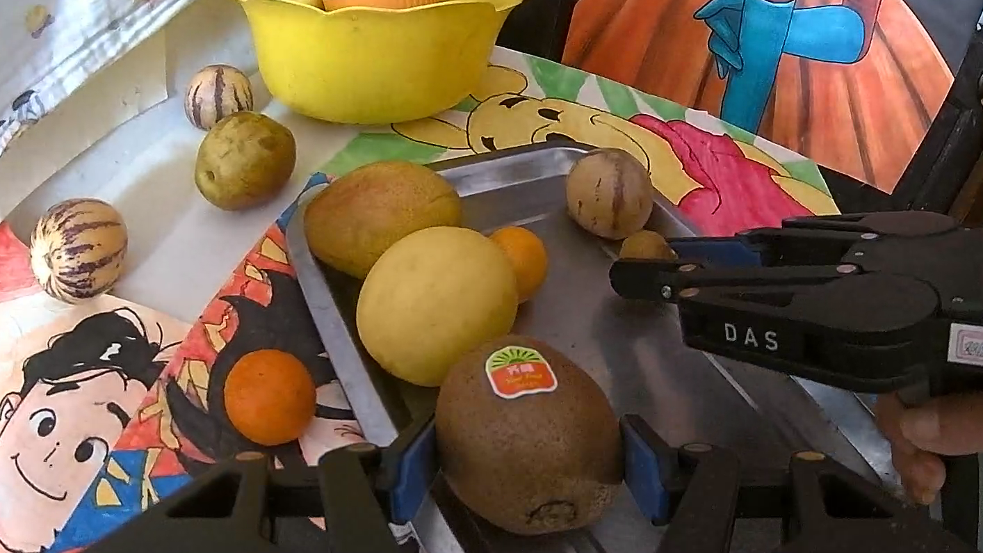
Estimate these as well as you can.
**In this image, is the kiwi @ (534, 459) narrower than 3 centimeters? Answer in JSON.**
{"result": false}

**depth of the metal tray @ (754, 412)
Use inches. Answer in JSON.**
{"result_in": 8.3}

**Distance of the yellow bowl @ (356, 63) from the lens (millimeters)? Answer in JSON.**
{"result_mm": 269}

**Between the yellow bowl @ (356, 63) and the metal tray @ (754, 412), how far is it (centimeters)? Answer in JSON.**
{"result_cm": 28.3}

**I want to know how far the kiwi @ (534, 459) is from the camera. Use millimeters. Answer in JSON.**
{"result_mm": 122}

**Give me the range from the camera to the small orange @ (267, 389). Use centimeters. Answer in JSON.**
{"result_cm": 15.3}

